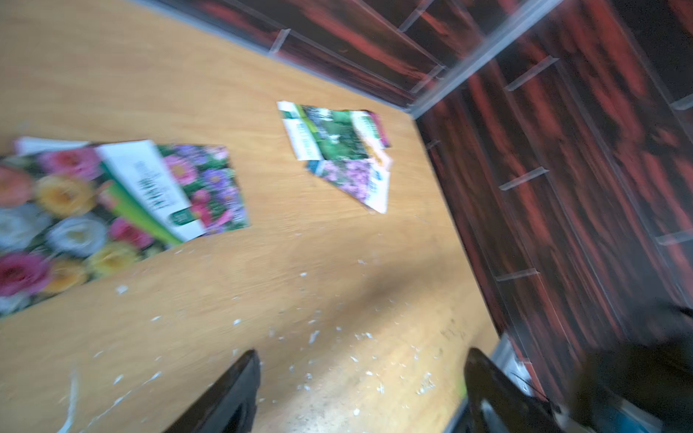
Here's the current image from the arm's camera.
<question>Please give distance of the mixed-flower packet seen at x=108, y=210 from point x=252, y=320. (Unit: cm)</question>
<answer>17.8</answer>
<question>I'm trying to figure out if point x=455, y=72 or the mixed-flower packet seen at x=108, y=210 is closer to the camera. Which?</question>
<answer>mixed-flower packet seen at x=108, y=210</answer>
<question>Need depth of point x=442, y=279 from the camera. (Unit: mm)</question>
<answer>599</answer>
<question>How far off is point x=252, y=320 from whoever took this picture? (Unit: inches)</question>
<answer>11.8</answer>
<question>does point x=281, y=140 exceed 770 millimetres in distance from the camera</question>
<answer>nope</answer>
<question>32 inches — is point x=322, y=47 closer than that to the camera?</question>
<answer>yep</answer>
